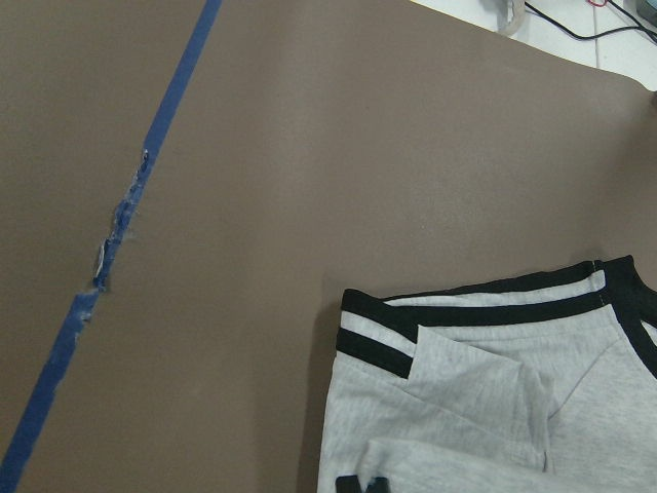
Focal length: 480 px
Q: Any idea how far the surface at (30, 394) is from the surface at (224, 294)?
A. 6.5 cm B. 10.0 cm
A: B. 10.0 cm
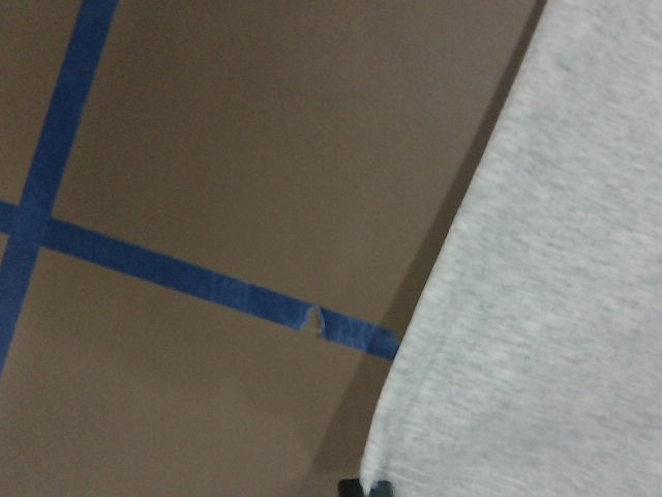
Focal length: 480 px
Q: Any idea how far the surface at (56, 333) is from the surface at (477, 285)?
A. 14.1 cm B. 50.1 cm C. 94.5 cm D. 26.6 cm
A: A. 14.1 cm
